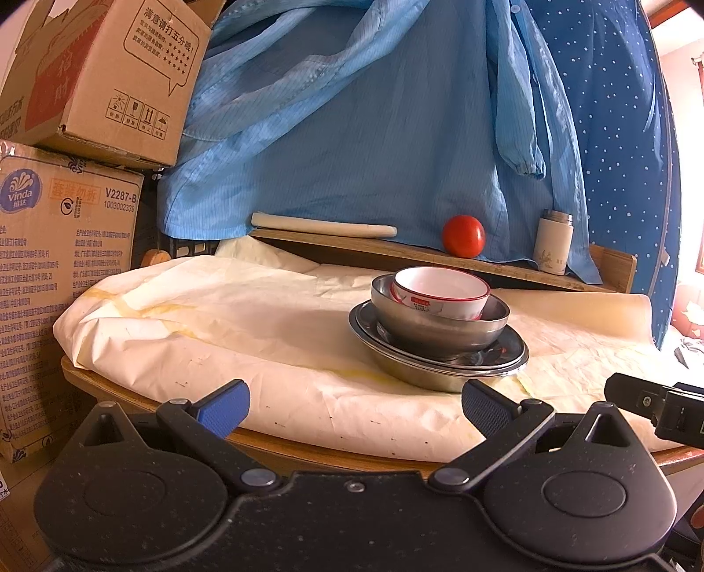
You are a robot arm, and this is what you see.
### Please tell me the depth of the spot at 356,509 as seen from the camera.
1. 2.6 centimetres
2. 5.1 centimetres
2.

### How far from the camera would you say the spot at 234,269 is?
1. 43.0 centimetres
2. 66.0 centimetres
1.

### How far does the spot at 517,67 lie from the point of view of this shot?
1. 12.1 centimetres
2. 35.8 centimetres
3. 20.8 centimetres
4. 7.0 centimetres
2.

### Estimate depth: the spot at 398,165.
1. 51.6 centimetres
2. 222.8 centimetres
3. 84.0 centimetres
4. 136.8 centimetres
1.

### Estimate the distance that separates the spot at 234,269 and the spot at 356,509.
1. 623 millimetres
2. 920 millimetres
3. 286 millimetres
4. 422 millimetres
4.

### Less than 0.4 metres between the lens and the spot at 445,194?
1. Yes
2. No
2.

